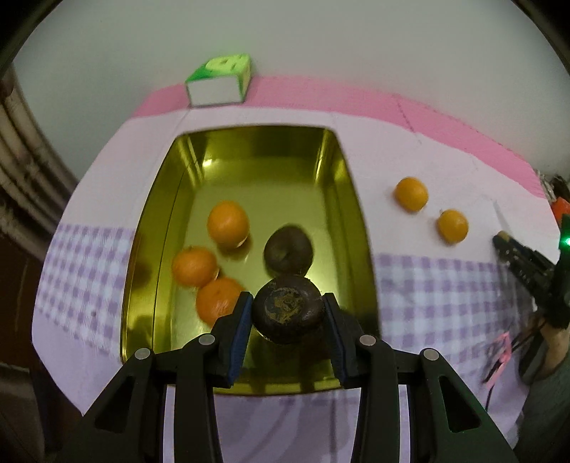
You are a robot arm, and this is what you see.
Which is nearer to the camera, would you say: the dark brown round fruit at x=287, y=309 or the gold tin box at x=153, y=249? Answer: The dark brown round fruit
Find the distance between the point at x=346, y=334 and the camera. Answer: 8.1 cm
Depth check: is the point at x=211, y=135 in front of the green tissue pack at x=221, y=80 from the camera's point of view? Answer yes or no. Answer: Yes
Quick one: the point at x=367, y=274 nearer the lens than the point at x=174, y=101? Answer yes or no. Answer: Yes
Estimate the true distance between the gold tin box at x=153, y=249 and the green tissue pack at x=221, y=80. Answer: 28.4 cm
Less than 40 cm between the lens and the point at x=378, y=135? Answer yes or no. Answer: Yes
